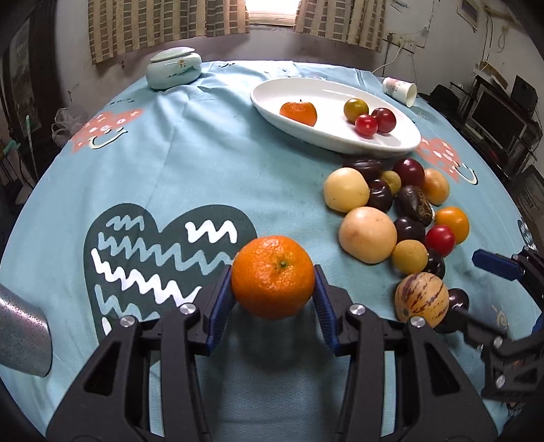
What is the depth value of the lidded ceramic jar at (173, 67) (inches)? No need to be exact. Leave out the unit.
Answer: 13
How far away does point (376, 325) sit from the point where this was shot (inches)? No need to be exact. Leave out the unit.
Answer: 3
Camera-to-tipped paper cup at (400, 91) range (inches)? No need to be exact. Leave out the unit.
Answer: 15
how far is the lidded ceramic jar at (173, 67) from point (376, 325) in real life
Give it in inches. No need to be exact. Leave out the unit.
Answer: 20
